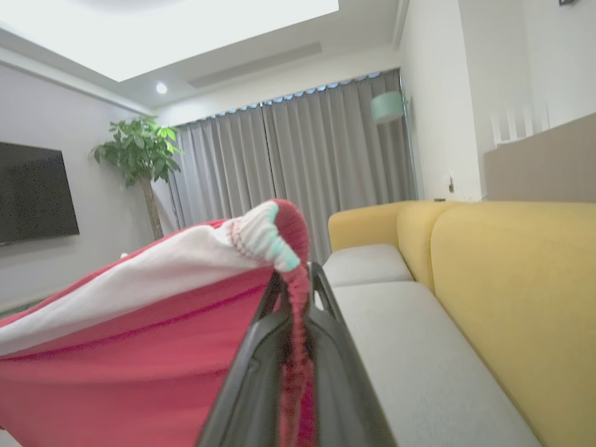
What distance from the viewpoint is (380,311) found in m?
1.059

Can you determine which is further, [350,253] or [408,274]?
[350,253]

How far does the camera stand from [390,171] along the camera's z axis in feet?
11.457

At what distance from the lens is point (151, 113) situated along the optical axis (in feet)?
12.923

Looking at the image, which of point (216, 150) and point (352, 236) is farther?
point (216, 150)

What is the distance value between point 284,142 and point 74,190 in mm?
2167

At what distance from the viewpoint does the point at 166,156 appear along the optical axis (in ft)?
10.780

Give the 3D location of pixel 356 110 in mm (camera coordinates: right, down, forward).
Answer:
(647, -1255, 3522)

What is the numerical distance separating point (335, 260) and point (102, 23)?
2.494 meters

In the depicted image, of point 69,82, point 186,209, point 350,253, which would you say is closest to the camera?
point 350,253

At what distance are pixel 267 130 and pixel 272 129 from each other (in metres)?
0.061

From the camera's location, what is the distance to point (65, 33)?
234.8cm

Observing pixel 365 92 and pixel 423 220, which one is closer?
pixel 423 220

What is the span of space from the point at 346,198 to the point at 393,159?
2.196 feet

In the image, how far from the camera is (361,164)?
354.5cm

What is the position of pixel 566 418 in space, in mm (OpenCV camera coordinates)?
(408, 294, 426)

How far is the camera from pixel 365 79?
137.12 inches

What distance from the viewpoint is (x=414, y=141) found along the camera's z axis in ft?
10.261

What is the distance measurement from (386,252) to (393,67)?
223.0cm

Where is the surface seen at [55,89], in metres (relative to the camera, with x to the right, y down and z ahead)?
(-2.131, -1.179, 2.706)

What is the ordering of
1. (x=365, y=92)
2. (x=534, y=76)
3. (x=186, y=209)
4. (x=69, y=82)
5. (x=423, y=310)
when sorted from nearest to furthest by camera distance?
(x=423, y=310)
(x=534, y=76)
(x=69, y=82)
(x=365, y=92)
(x=186, y=209)

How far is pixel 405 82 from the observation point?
3146mm

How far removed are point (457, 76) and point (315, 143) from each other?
6.788 ft
